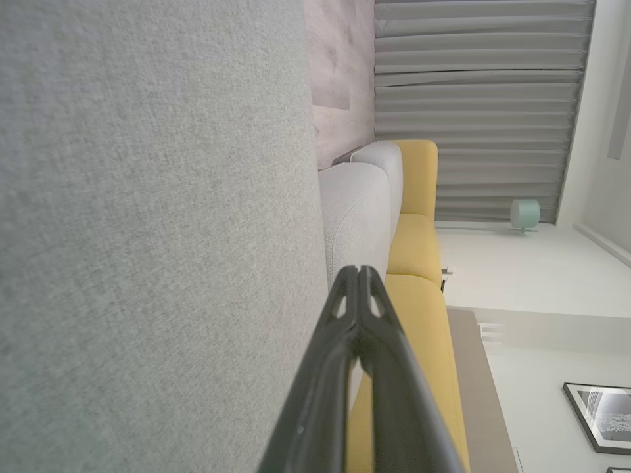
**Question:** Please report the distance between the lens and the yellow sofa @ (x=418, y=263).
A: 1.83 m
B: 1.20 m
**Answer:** A: 1.83 m

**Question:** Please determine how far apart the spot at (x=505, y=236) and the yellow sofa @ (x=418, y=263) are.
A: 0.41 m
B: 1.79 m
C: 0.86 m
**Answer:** B: 1.79 m

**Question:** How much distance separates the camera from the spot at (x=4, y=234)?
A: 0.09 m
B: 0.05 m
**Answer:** A: 0.09 m

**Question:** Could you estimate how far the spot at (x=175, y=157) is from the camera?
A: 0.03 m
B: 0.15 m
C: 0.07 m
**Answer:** B: 0.15 m

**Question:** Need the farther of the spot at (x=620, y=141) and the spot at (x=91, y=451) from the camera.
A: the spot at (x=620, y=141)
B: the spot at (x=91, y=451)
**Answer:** A: the spot at (x=620, y=141)

